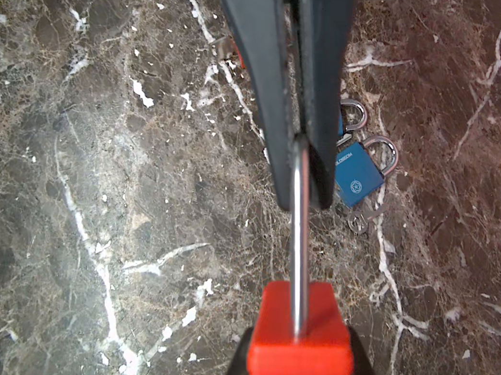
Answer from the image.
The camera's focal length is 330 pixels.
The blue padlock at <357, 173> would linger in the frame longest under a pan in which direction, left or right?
Right
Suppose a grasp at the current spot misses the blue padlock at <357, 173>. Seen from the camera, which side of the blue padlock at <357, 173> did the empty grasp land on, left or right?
Left
